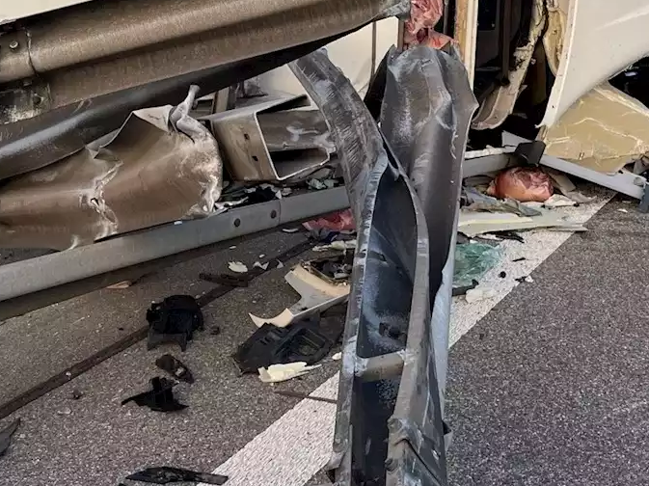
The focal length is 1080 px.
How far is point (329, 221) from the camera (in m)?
5.074
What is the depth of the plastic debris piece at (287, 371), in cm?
361.5
